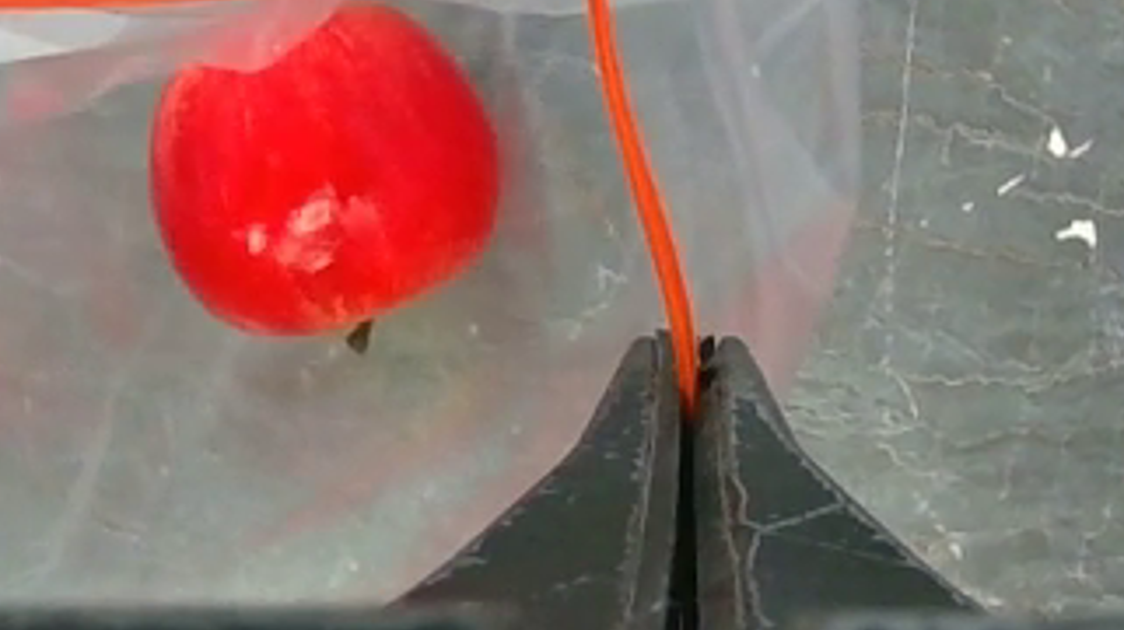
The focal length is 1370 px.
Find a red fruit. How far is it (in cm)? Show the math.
Location: (330, 176)
Endpoints: (279, 62), (381, 311)
Size in the image = √((381 - 279)² + (311 - 62)²) = 269 px
Physical size ≈ 5.8 cm
Depth = focal length · physical size / size in the image = 1370 · 5.8 / 269 = 29.5 cm
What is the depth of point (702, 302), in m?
0.372
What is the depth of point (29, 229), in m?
0.377
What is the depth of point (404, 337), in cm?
37.1
